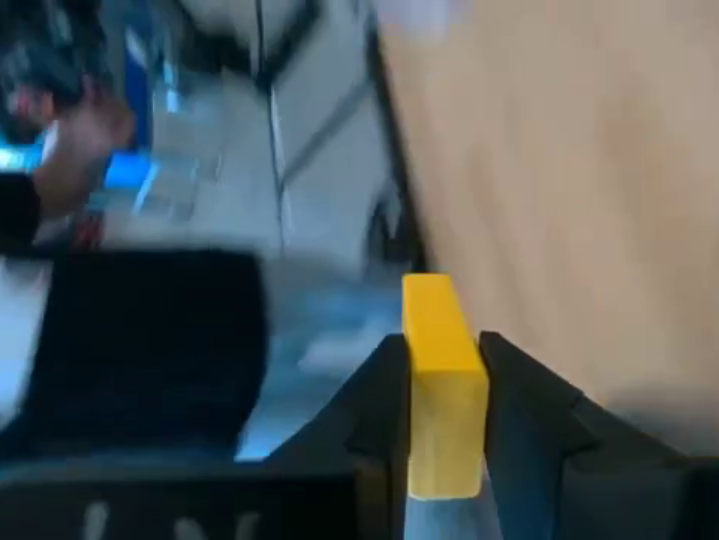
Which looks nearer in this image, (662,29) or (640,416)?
(640,416)

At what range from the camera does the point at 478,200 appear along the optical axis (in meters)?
0.435

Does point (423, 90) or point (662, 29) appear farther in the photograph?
point (423, 90)

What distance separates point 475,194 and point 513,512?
0.389 metres

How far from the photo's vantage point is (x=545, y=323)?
1.108 ft

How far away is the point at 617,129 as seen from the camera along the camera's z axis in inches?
13.07

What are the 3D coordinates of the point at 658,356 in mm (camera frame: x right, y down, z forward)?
(173, 50, 266)

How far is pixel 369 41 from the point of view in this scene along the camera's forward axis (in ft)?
2.095

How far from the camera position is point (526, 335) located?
0.349 meters

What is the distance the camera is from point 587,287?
12.49 inches

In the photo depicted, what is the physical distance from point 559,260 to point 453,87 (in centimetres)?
24.8

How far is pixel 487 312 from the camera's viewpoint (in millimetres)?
389

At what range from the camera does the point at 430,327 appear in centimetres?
10.2

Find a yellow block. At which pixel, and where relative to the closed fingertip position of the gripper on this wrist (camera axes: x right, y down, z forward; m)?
(442, 383), offset (-0.005, 0.002, -0.023)

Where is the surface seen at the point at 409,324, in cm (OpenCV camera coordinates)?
(1.1, 1.2, 10.4)

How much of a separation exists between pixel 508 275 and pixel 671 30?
0.207 meters

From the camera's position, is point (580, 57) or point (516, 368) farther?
point (580, 57)

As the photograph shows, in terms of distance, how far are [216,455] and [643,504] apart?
0.531 m
